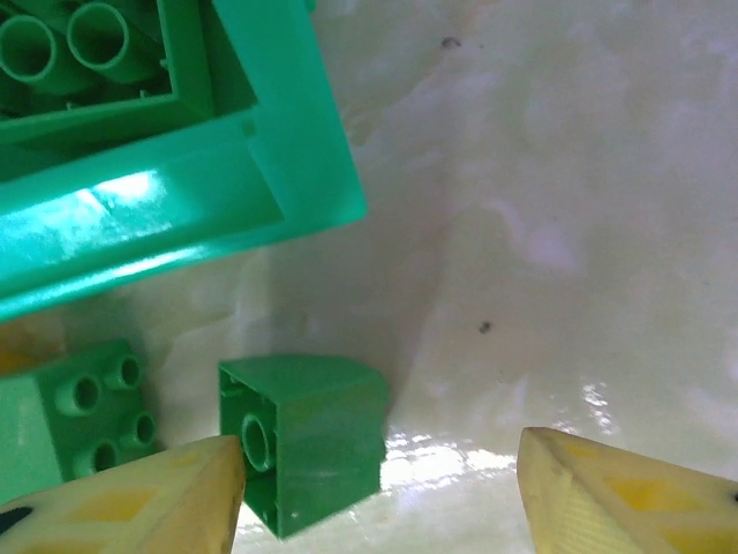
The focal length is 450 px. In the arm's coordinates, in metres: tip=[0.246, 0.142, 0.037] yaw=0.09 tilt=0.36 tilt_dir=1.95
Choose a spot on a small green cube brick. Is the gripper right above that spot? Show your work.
Small green cube brick: at (313, 451)
Spot straight below the gripper: (387, 423)
Error right in the picture ≈ -0.014 m
Error up in the picture ≈ -0.001 m
Picture right, in the arm's axes = (cos(yaw), sin(yaw)) = (cos(0.09), sin(0.09)) = (0.996, 0.090)
Picture up, in the arm's axes = (-sin(yaw), cos(yaw)) = (-0.090, 0.996)
Move = error right · picture right + error up · picture up = -0.014 · (0.996, 0.090) + (-0.001) · (-0.090, 0.996) = (-0.014, -0.002) m
New position = tip + move = (0.246, 0.142) + (-0.014, -0.002) = (0.232, 0.140) m
Distance to move = √((-0.014)² + (-0.002)²) = 0.014 m
Lined up (within 0.02 m)? 0.014 < 0.02, so yes
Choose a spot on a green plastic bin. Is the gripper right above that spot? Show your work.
Green plastic bin: at (174, 196)
Spot straight below the gripper: (387, 423)
Error right in the picture ≈ -0.032 m
Error up in the picture ≈ 0.052 m
Picture right, in the arm's axes = (cos(yaw), sin(yaw)) = (cos(0.09), sin(0.09)) = (0.996, 0.090)
Picture up, in the arm's axes = (-sin(yaw), cos(yaw)) = (-0.090, 0.996)
Move = error right · picture right + error up · picture up = -0.032 · (0.996, 0.090) + 0.052 · (-0.090, 0.996) = (-0.037, 0.049) m
New position = tip + move = (0.246, 0.142) + (-0.037, 0.049) = (0.209, 0.191) m
Distance to move = √((-0.037)² + 0.049²) = 0.061 m
Lined up (within 0.02 m)? 0.061 ≥ 0.02, so no
